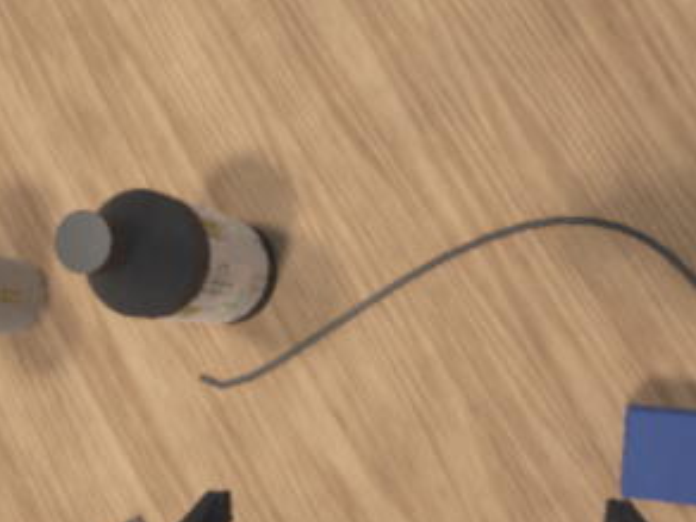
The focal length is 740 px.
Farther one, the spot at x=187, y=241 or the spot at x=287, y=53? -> The spot at x=287, y=53 is the farther one.
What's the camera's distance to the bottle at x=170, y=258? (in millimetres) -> 386 millimetres, roughly.
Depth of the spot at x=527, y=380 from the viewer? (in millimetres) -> I'd estimate 424 millimetres.
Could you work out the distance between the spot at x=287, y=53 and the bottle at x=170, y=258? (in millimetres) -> It comes to 179 millimetres.
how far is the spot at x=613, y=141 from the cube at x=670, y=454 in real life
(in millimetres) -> About 180 millimetres.
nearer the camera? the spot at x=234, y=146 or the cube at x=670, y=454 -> Pretty sure it's the cube at x=670, y=454.
